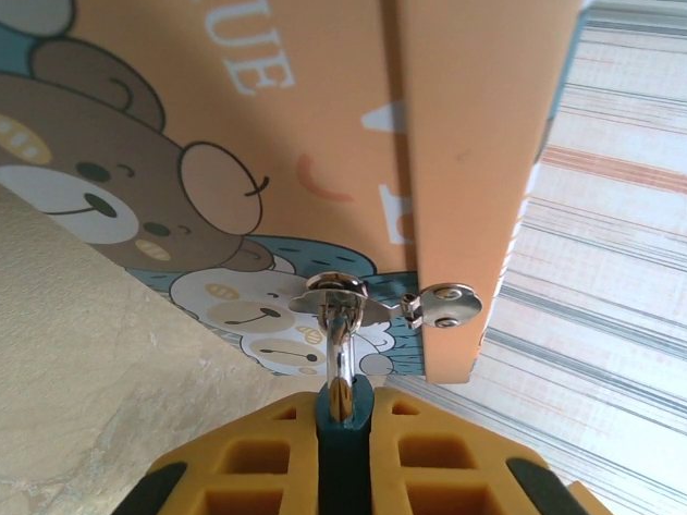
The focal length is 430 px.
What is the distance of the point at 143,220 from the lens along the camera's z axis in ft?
0.268

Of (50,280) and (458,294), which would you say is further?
(50,280)

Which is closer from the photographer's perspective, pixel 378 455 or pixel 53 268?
pixel 378 455

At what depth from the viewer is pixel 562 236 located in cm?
65.5

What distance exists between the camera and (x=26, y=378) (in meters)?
0.128

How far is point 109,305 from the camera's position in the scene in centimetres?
14.8

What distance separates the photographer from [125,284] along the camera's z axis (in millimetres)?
151

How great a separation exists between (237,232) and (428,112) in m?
0.045

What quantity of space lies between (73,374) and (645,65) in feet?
2.692

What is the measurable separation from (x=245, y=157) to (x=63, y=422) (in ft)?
0.456

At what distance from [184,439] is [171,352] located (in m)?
0.060

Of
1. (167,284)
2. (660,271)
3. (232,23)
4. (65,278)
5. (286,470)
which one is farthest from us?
(660,271)

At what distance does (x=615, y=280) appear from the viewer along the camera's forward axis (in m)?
0.624

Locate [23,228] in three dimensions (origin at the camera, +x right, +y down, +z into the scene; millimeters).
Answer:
(-87, -8, 114)

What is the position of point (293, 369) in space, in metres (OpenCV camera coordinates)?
(-0.018, 0.041, 0.155)

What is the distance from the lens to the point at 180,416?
20.5 cm

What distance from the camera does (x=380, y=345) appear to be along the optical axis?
0.393 feet

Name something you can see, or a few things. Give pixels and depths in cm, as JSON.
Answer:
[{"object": "silvery metal clasp", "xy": [338, 289], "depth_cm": 8.7}, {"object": "silvery shackle", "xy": [341, 354], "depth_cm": 8.1}]
